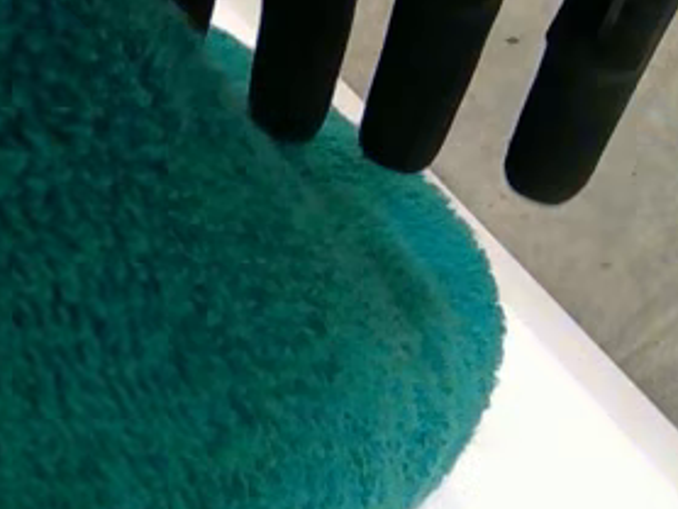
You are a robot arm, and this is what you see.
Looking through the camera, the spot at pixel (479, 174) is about 0.710 m away.
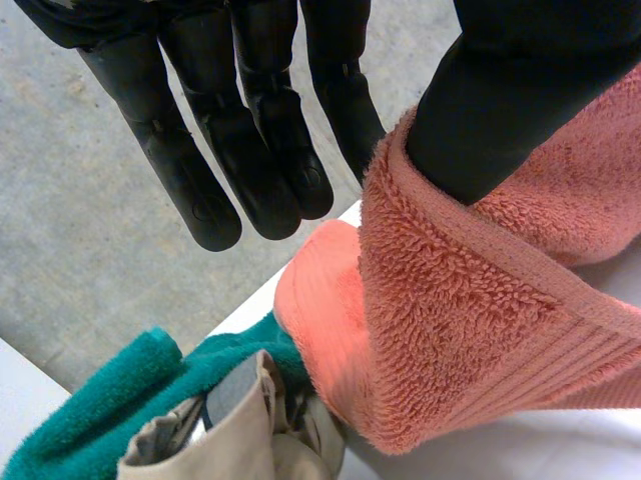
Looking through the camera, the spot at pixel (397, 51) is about 0.712 m away.
